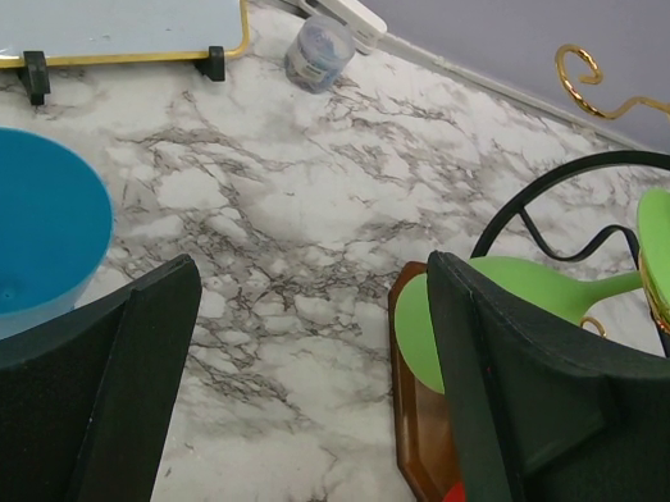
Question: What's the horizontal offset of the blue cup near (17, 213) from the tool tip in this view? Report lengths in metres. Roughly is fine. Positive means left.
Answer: +0.15

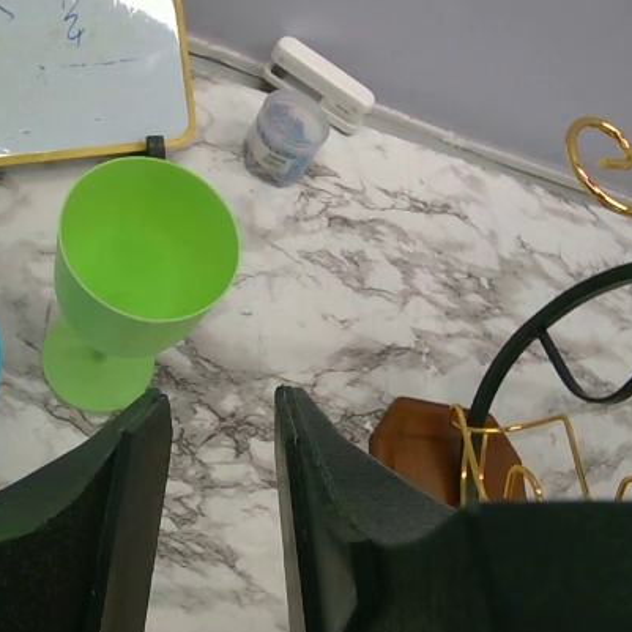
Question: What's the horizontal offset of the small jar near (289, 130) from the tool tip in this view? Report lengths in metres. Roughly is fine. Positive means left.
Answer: -0.04

